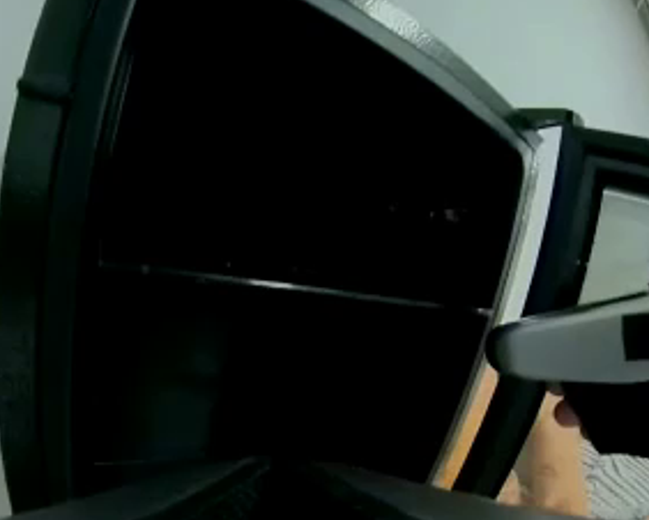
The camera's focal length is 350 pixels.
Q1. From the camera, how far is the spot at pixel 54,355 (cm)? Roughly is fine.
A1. It's 12 cm away.

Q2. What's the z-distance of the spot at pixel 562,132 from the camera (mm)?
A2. That's 268 mm.

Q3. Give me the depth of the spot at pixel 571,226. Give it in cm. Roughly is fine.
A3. It's roughly 26 cm from the lens.

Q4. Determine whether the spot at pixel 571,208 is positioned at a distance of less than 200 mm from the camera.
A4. no

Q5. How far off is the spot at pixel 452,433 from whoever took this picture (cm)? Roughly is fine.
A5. The spot at pixel 452,433 sits about 32 cm away.

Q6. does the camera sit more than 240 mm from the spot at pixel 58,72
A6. no

